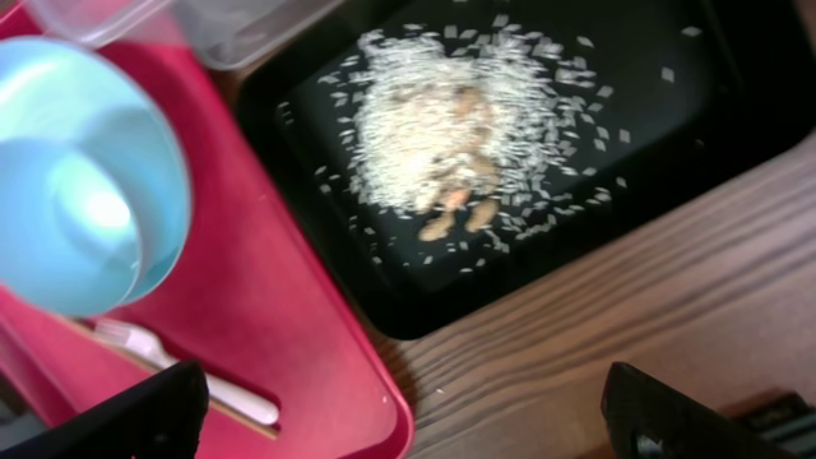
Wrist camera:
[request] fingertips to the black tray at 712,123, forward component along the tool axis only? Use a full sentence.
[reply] For the fingertips to be even with the black tray at 712,123, the arm must advance 177 mm.
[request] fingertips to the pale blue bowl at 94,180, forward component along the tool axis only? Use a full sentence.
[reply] For the fingertips to be even with the pale blue bowl at 94,180, the arm must advance 212 mm.
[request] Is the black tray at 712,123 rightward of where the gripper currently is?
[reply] Yes
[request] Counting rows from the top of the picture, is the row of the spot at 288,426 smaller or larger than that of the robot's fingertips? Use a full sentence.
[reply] The row number is larger for the spot at 288,426.
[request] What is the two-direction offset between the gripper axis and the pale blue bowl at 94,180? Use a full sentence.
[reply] To line the gripper up with the pale blue bowl at 94,180 in its own frame, it should move 226 mm to the left and 21 mm down.
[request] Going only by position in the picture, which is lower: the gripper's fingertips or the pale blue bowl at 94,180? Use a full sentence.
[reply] In the picture, the gripper's fingertips appear lower than the pale blue bowl at 94,180.
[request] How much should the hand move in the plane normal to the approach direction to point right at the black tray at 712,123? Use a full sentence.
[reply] The alignment correction needed for the black tray at 712,123 in the end effector's frame is 182 mm to the right and 27 mm up.
